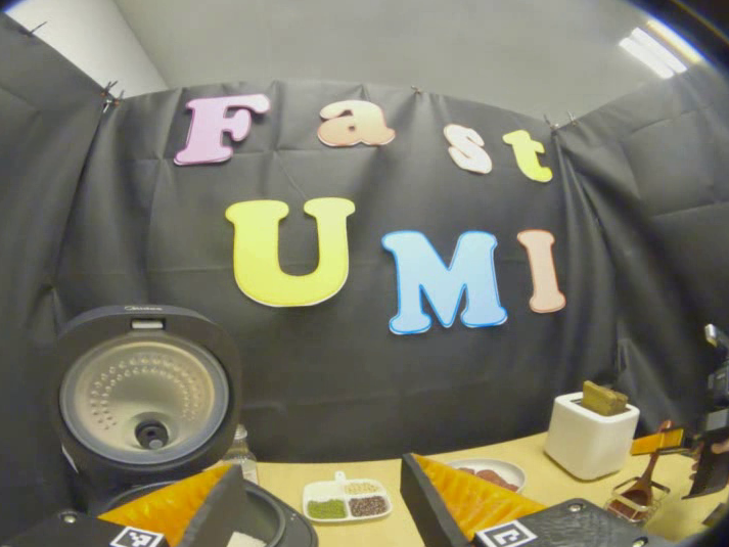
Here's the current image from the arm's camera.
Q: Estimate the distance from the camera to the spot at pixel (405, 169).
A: 1.039m.
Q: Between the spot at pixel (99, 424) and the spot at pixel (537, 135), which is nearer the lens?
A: The spot at pixel (99, 424).
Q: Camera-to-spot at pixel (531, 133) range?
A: 1.251m.
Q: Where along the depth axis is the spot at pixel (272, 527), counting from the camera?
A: 0.265m.
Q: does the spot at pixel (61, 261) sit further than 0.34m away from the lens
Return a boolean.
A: True
